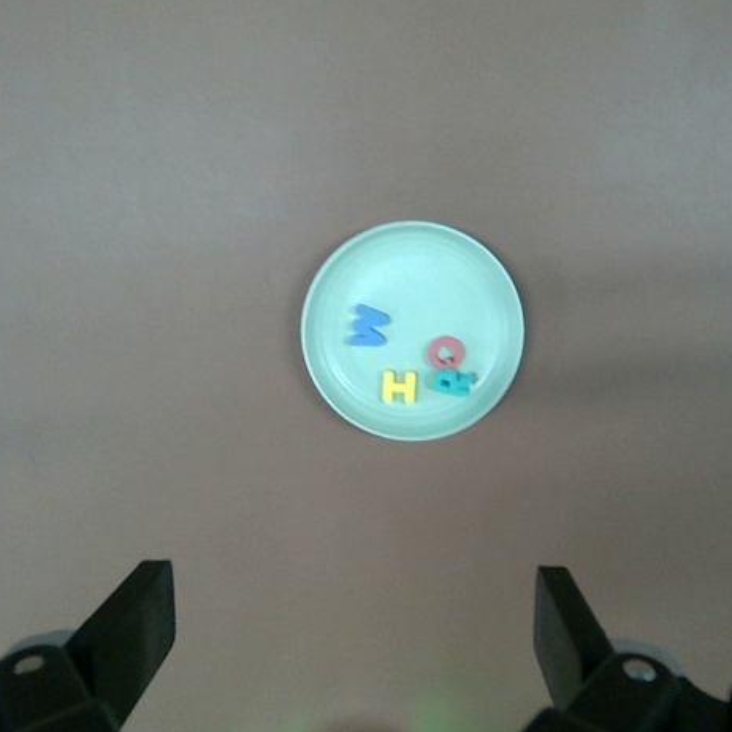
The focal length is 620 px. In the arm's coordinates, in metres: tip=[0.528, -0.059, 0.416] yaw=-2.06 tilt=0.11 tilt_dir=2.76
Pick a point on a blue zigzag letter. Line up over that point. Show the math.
Blue zigzag letter: at (369, 317)
Spot straight below the gripper: (378, 345)
Gap right in the picture ≈ -0.007 m
Gap up in the picture ≈ 0.026 m
Picture right, in the arm's axes = (cos(yaw), sin(yaw)) = (cos(-2.06), sin(-2.06)) = (-0.470, -0.883)
Picture up, in the arm's axes = (-sin(yaw), cos(yaw)) = (0.883, -0.470)
Move = gap right × picture right + gap up × picture up = -0.007 × (-0.470, -0.883) + 0.026 × (0.883, -0.470) = (0.026, -0.006) m
New position = tip + move = (0.528, -0.059) + (0.026, -0.006) = (0.554, -0.065) m
Length of the move = √(0.026² + (-0.006)²) = 0.027 m
Lined up before the move (within 0.02 m)? 0.027 ≥ 0.02, so no
